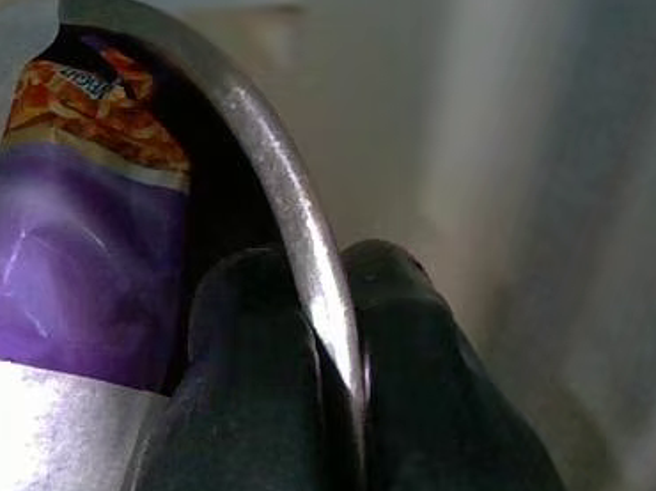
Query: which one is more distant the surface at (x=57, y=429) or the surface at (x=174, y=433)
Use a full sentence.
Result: Between the surface at (x=57, y=429) and the surface at (x=174, y=433), the object deeper in the scene is the surface at (x=57, y=429).
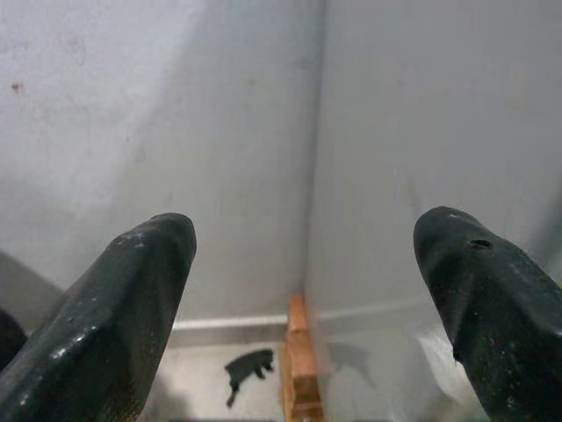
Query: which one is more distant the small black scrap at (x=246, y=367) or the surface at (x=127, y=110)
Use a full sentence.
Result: Between the small black scrap at (x=246, y=367) and the surface at (x=127, y=110), the object deeper in the scene is the small black scrap at (x=246, y=367).
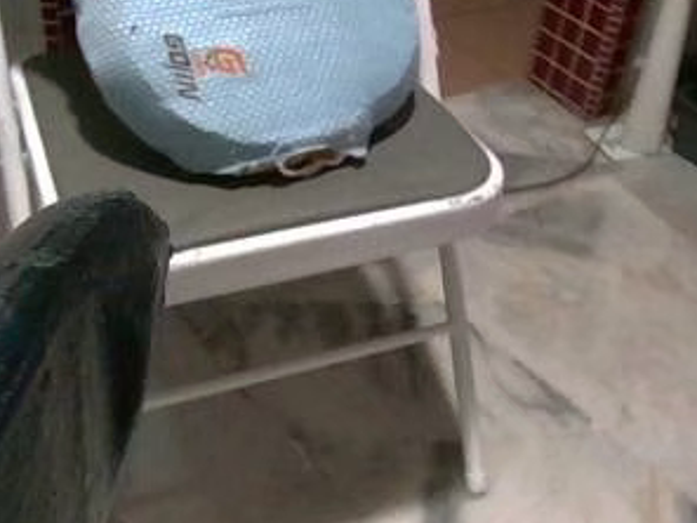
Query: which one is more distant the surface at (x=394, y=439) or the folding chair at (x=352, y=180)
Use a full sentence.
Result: Between the surface at (x=394, y=439) and the folding chair at (x=352, y=180), the object deeper in the scene is the surface at (x=394, y=439).
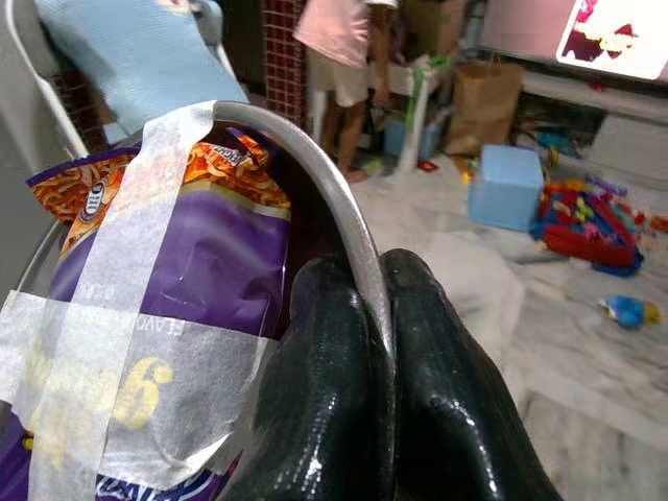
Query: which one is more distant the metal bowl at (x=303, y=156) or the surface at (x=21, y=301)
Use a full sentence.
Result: Between the metal bowl at (x=303, y=156) and the surface at (x=21, y=301), the object deeper in the scene is the surface at (x=21, y=301).
